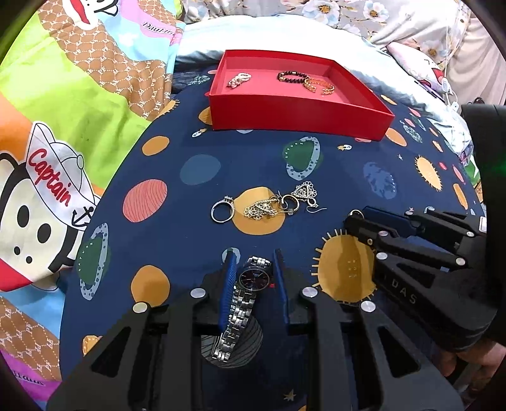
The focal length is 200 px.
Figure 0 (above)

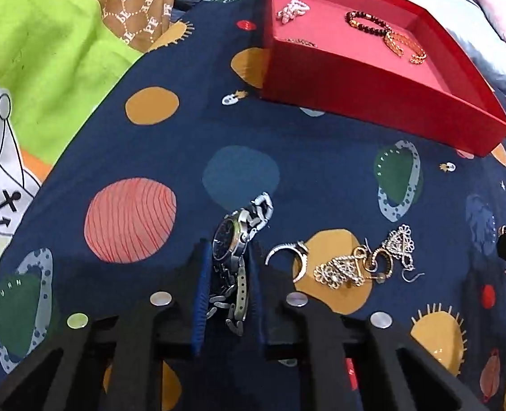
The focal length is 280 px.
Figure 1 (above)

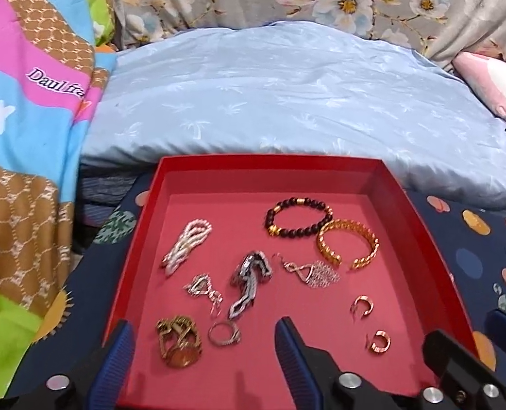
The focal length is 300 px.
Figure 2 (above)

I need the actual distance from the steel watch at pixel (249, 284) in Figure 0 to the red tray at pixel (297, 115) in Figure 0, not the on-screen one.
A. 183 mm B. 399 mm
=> A.
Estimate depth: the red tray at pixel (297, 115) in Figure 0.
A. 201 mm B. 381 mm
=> A.
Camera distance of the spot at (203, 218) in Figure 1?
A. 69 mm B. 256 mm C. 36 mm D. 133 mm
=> D.
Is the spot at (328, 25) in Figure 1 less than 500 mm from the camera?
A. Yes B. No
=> A.
